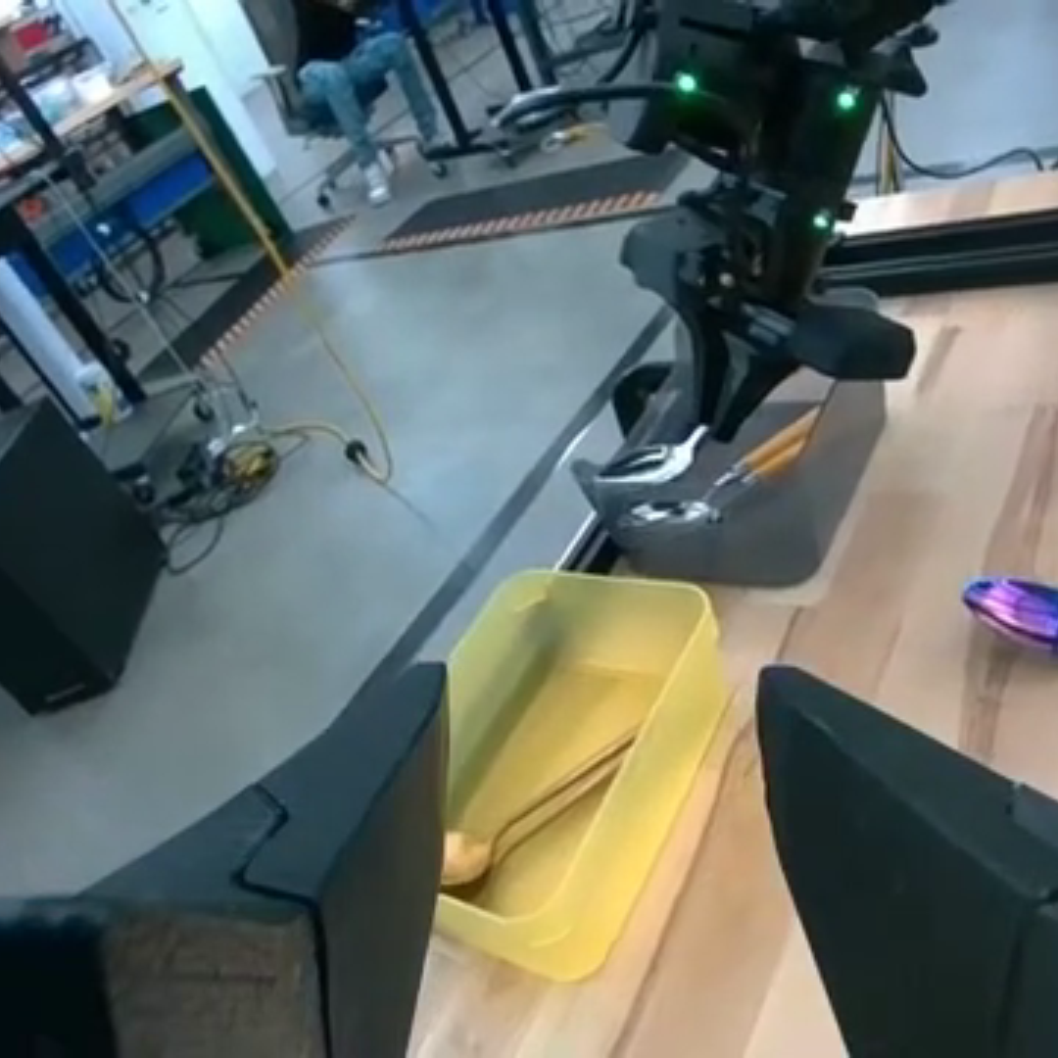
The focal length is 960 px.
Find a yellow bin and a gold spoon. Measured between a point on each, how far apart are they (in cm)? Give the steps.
Yellow bin: at (586, 656), depth ≈ 53.3 cm
Gold spoon: at (474, 853), depth ≈ 45.1 cm
Difference in the image plane ≈ 10.2 cm
Depth difference = 53.3 - 45.1 = 8.2 cm
Distance = √(difference in the image plane² + depth difference²) = √(10.2² + 8.2²) = 13.1 cm
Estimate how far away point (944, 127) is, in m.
2.813
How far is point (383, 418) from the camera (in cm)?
289.4
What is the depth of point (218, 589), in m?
2.502
